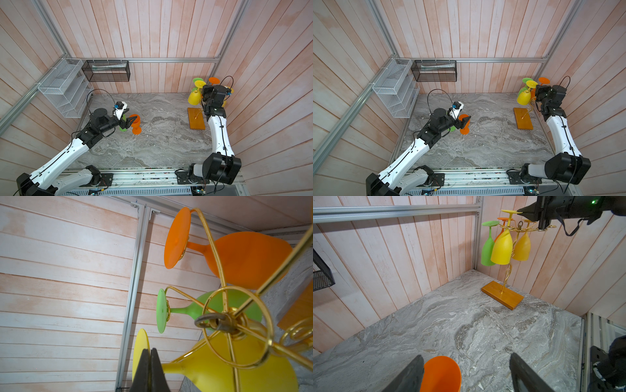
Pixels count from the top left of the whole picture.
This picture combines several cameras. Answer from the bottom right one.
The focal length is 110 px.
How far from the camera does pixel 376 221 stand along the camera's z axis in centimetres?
39.1

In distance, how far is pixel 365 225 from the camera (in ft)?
1.23

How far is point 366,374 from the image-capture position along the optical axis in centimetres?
35.1

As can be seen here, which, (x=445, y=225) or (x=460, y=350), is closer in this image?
(x=460, y=350)

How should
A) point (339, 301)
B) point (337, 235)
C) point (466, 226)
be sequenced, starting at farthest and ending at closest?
point (466, 226) → point (339, 301) → point (337, 235)

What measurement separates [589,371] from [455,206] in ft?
2.69

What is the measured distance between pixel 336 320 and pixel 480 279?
28.21 inches

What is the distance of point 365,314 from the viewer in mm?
473

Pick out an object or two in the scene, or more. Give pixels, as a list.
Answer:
- upright orange glass (441,374)
- wine glass rack (502,296)

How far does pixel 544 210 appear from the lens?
31.6 centimetres

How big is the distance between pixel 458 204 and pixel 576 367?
0.81 meters

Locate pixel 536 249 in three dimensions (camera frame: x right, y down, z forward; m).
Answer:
(0.389, -0.249, 0.608)

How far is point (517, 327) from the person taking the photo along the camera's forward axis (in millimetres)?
490

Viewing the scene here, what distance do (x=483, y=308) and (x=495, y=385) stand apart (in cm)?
30.8

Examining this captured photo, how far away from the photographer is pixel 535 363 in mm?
385

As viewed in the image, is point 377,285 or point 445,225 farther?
point 445,225

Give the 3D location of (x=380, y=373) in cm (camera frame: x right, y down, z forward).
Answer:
(-27.7, 23.0, 35.2)

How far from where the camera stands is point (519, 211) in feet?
1.22
